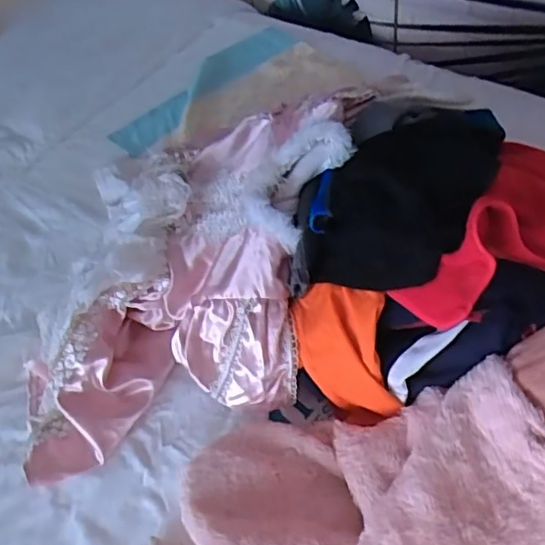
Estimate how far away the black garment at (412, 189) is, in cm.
67.6
